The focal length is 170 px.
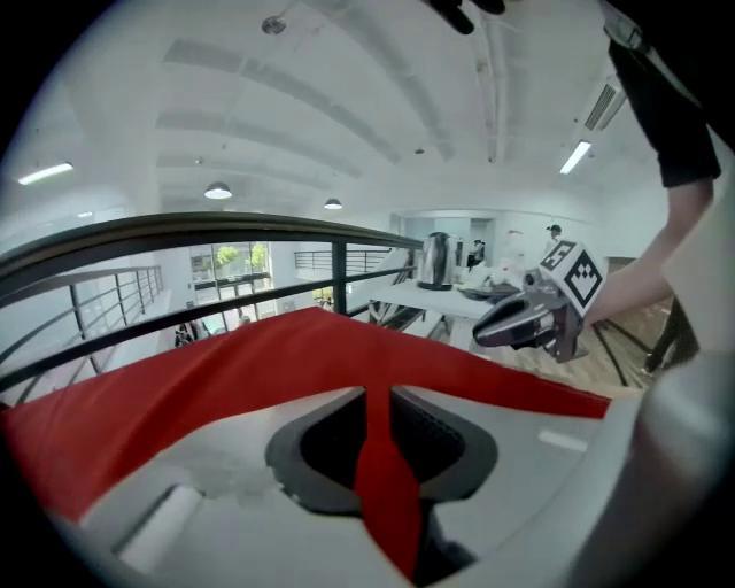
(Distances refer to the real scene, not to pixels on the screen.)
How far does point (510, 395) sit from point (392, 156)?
5575mm

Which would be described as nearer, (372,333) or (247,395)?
(247,395)

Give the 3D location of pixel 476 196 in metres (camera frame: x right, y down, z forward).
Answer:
(2.685, -2.753, 3.824)

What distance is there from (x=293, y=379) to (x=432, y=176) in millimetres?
5560

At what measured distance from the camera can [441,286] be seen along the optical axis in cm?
63.2

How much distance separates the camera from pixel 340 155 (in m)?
3.914

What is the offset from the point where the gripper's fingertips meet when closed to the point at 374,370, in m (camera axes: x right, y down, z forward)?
(-0.007, 0.038, 0.110)

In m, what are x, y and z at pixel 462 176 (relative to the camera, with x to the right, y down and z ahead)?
(2.330, -3.314, 3.758)

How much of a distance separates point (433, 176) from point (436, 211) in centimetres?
107.4

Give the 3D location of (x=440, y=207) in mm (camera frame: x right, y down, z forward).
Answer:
(1851, -2630, 4374)

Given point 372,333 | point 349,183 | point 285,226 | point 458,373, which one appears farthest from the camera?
point 349,183

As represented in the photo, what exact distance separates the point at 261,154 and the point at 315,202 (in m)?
3.122

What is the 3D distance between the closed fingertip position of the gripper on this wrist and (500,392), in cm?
15.7

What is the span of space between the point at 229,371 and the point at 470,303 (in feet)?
1.951

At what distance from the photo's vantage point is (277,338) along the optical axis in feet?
0.950

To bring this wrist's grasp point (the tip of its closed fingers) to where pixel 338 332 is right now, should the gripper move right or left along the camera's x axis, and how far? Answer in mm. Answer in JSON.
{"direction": "left", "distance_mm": 76}

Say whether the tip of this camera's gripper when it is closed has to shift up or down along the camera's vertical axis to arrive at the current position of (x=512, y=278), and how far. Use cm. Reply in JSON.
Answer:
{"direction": "up", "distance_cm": 14.8}

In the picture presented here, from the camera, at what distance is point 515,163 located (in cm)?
297.7

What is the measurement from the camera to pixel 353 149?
369.9 cm

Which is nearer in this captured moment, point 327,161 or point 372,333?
point 372,333

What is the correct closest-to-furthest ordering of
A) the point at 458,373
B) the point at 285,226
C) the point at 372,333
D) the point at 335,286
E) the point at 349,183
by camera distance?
the point at 458,373
the point at 372,333
the point at 285,226
the point at 335,286
the point at 349,183

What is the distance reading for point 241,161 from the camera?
122.69 inches

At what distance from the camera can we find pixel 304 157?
12.066ft

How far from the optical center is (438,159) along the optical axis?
3801 mm

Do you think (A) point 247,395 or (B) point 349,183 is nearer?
(A) point 247,395

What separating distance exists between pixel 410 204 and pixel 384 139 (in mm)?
1962

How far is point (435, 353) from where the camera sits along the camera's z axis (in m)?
0.252
